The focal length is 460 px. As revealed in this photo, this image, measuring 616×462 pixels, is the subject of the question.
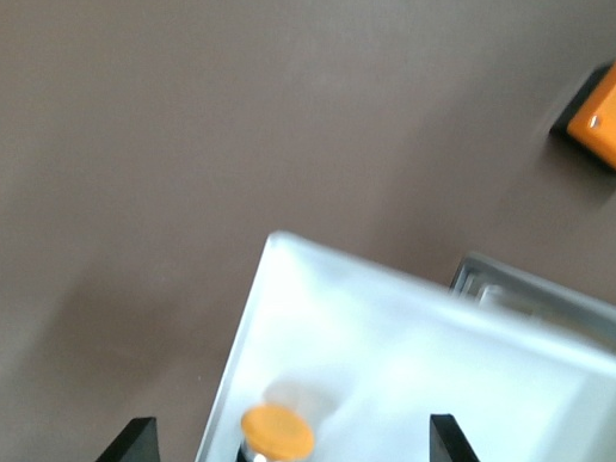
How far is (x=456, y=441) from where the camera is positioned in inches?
4.90

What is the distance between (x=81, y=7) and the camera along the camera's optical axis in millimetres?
427

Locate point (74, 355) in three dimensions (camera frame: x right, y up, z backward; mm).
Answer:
(-239, -127, -472)

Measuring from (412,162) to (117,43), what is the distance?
29.1 cm

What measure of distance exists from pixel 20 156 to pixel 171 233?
15.6 centimetres

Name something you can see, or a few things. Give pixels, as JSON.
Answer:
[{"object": "button", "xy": [268, 444]}, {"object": "white drawer floor", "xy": [441, 374]}]

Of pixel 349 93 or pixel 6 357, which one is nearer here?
pixel 349 93

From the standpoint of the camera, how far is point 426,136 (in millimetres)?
434

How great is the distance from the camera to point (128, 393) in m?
0.48

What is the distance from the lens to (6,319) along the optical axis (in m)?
0.47

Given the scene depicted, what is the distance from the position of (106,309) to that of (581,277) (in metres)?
0.48

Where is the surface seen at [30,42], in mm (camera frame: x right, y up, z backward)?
(-251, 170, -433)

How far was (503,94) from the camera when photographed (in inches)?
16.76

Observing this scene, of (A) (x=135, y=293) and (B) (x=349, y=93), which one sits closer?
(B) (x=349, y=93)

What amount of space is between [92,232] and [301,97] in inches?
9.41

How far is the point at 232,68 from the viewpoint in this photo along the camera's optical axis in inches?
16.95

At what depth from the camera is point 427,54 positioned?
423 mm

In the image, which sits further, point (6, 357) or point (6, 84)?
point (6, 357)
